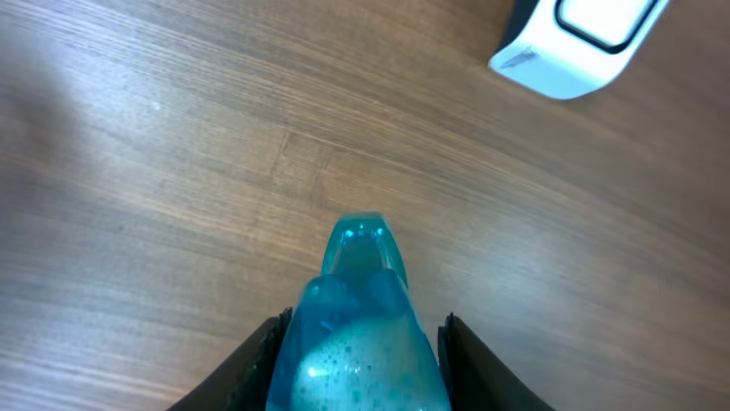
What distance separates point column 554, row 144 from the camera? Answer: Its depth is about 35.1 centimeters.
How far back from the lens is point column 592, row 58? Answer: Around 27.9 centimeters.
Point column 487, row 90: less than 80 centimeters from camera? Answer: Yes.
What distance separates point column 390, row 49 from the camera? Answer: It's 30.9 centimeters away.
distance from camera to point column 406, row 121? Answer: Its depth is about 32.0 centimeters.
What is the depth value of point column 145, row 45? Answer: Somewhere near 27.3 centimeters.
